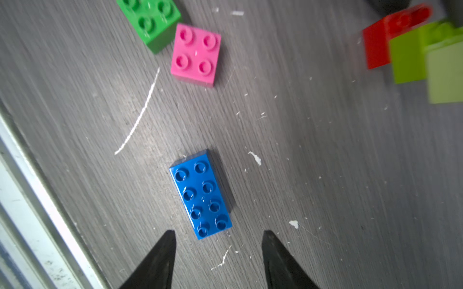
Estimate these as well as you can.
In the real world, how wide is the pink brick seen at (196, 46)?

Around 3.1 centimeters

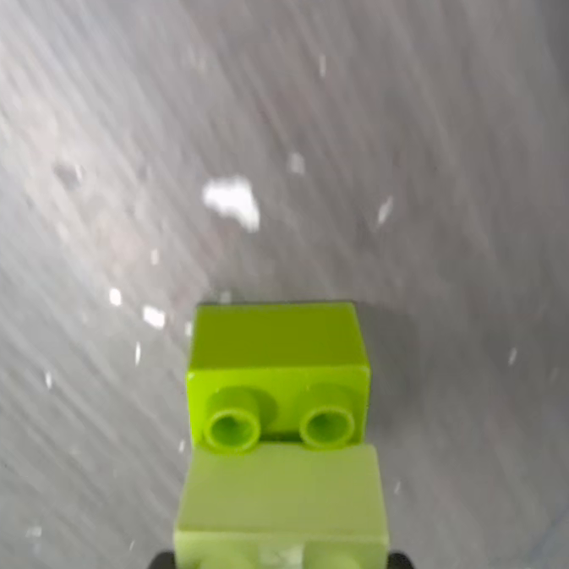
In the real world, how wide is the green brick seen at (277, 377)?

Around 3.0 centimeters

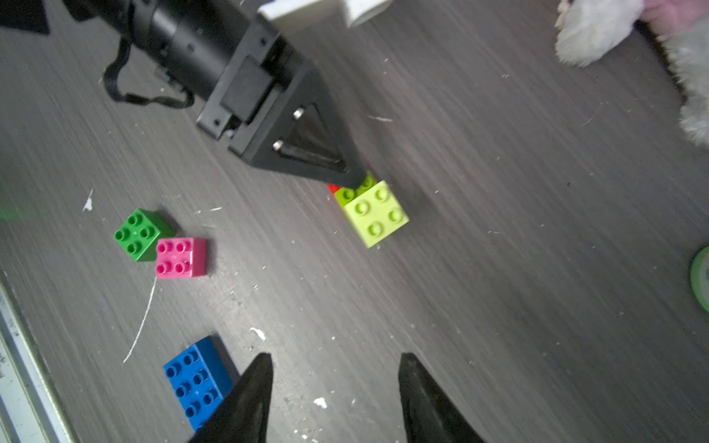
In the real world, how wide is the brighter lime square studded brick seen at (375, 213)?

Around 3.3 centimeters

